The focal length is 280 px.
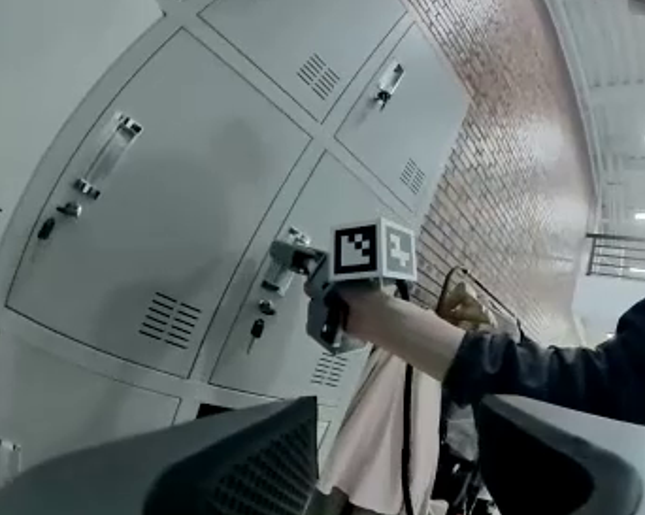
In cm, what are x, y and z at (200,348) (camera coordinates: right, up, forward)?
(-17.9, -12.7, 40.8)

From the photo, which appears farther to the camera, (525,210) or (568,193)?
(568,193)

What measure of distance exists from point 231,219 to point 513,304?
2.361 meters

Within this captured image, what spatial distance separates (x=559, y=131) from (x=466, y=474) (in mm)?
3559

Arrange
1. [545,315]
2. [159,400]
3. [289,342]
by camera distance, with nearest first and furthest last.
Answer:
[159,400], [289,342], [545,315]

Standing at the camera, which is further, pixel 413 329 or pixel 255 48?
pixel 255 48

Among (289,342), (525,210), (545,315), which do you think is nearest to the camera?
(289,342)

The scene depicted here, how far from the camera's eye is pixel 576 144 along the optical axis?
2.910 meters

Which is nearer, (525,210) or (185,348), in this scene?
(185,348)

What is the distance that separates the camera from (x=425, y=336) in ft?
0.924

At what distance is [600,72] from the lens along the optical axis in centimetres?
243.8

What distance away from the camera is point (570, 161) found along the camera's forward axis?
2.748 meters

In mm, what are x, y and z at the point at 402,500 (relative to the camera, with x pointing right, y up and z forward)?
(206, -779, 713)

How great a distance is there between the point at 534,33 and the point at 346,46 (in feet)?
9.973

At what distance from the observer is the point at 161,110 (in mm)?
348

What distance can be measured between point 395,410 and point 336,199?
2.424 feet

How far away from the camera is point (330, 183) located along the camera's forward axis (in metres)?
0.495

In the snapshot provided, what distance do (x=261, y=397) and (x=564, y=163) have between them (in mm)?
3967

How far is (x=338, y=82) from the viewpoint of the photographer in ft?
1.557

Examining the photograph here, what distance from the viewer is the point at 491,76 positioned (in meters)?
1.481

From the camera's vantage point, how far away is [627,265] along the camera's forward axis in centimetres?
307.3

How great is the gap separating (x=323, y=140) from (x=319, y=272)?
0.834ft

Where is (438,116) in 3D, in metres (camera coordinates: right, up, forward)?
(0.271, 0.359, 0.626)
